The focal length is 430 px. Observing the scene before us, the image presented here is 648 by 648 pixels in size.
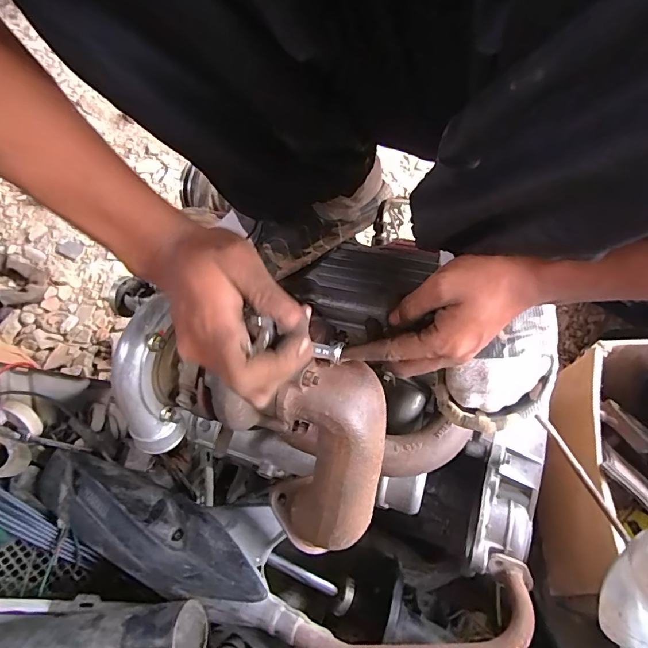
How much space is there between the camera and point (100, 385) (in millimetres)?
774

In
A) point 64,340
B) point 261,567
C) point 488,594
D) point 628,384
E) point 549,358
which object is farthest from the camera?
point 64,340

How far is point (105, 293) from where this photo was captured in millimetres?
1363

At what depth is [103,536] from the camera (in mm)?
591

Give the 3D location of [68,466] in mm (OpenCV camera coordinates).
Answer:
(-397, 221, 671)

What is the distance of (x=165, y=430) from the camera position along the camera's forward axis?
16.37 inches

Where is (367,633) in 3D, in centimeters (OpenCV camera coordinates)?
(7.4, 52.0, 72.5)

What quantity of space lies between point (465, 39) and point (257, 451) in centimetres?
48.2

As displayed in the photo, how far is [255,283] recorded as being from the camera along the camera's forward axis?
0.258 metres

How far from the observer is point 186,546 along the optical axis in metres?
0.540

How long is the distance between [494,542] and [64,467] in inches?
25.15

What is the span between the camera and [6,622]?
1.816 ft

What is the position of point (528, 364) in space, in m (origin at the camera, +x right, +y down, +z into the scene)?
(0.183, 0.036, 0.387)

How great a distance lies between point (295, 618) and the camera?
52.7 centimetres

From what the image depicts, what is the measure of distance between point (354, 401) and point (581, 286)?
192mm

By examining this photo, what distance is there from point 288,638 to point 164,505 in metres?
0.229

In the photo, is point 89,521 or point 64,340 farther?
point 64,340

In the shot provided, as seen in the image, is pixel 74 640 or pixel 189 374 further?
pixel 74 640

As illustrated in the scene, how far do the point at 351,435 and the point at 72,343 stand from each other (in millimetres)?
1164

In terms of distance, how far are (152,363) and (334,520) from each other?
0.215 meters

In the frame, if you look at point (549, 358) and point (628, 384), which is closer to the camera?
point (549, 358)

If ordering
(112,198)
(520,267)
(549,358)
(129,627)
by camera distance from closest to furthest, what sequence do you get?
(112,198) → (520,267) → (549,358) → (129,627)

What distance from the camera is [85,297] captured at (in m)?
1.355
